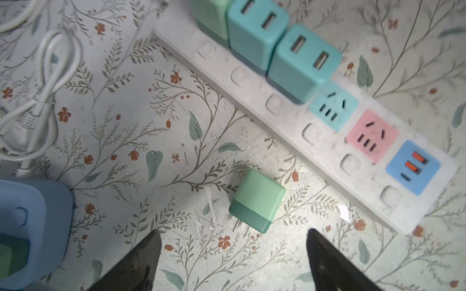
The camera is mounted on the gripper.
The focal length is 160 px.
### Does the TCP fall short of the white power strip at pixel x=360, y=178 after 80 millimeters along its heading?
no

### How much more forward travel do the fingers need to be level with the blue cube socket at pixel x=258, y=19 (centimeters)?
approx. 7.3 centimeters

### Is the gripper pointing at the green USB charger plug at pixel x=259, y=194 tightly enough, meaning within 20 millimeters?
no

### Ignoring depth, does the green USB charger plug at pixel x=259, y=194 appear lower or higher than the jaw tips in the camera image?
higher

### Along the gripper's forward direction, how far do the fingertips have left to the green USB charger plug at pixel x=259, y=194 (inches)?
approx. 2.2 inches

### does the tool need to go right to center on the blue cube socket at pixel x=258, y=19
yes

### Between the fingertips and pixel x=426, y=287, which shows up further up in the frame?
the fingertips

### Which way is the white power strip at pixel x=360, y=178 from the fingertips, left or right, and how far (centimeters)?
right: 11.4 centimeters

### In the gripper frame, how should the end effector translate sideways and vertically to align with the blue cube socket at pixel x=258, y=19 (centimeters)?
right: 1.8 centimeters and up: 10.9 centimeters

